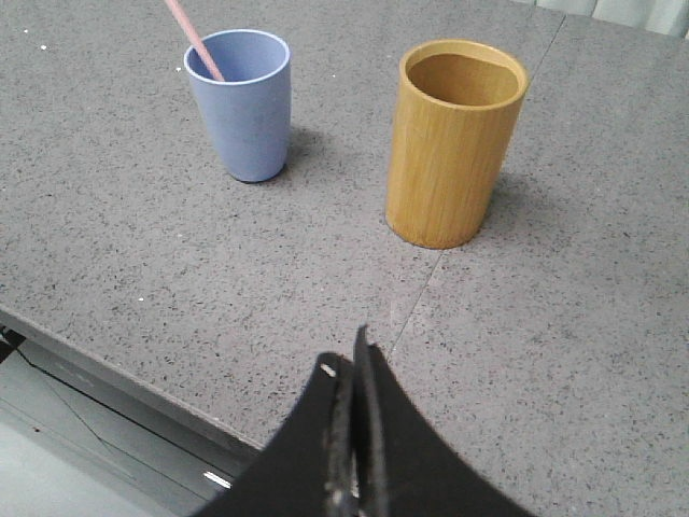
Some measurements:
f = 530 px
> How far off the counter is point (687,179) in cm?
0.0 cm
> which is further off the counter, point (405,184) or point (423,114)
point (423,114)
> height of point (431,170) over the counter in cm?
7.9 cm
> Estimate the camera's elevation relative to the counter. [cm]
31.5 cm
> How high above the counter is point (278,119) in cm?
6.4 cm
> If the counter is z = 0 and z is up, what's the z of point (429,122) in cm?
11.6 cm
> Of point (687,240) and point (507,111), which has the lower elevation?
point (687,240)
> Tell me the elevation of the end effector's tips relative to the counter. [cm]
20.6 cm
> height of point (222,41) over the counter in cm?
10.1 cm
